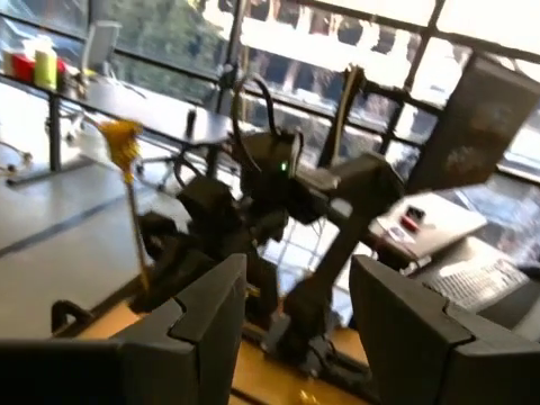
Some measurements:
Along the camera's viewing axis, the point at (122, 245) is 2.34 meters out.
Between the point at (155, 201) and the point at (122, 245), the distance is 0.66 meters.
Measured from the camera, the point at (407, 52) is 3.08 meters away.
